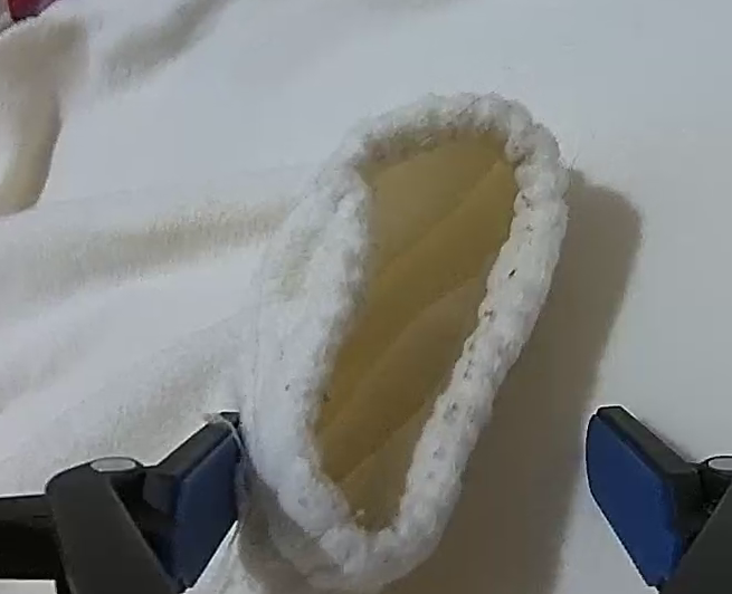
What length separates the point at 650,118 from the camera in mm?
183

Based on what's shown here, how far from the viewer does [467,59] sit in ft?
0.752

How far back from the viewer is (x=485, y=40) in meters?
0.230

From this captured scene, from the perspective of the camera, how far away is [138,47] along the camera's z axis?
1.080ft

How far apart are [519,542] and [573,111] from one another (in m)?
0.106

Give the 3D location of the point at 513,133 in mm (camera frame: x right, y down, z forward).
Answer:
(28, -31, 155)

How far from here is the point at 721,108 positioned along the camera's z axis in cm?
17.4

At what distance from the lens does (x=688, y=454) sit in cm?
14.0

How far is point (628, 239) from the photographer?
0.170 m

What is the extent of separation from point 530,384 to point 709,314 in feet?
0.125

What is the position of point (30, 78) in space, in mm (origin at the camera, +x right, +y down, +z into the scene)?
(-156, -98, 352)

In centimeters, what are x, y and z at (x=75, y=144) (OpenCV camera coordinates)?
(-12.5, -6.4, 33.7)

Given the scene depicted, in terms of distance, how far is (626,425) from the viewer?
0.119 metres

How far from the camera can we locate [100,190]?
30.7 centimetres

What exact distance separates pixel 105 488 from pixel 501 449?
8.8 cm
